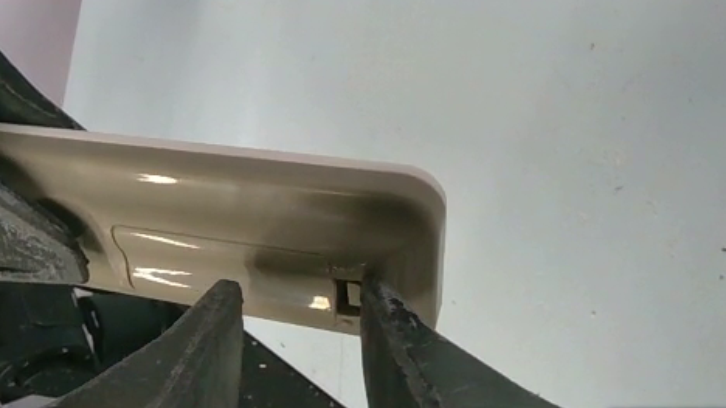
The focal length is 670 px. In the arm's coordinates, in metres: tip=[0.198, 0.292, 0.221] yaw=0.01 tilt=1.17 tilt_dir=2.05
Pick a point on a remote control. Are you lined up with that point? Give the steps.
Remote control: pixel (261, 222)
Where the gripper would land if lowered straight down: (325, 294)
Offset right in the picture ≈ -0.007 m
Offset up in the picture ≈ 0.017 m
Picture right, in the arm's axes = (cos(yaw), sin(yaw)) = (cos(0.01), sin(0.01)) = (1.000, 0.010)
Picture up, in the arm's axes = (-sin(yaw), cos(yaw)) = (-0.010, 1.000)
Move = offset right × picture right + offset up × picture up = -0.007 × (1.000, 0.010) + 0.017 × (-0.010, 1.000) = (-0.007, 0.017) m
Goal = tip + move = (0.198, 0.292) + (-0.007, 0.017) = (0.191, 0.309) m
Distance to move = √((-0.007)² + 0.017²) = 0.018 m
Lined up (within 0.02 m)? 0.018 < 0.02, so yes
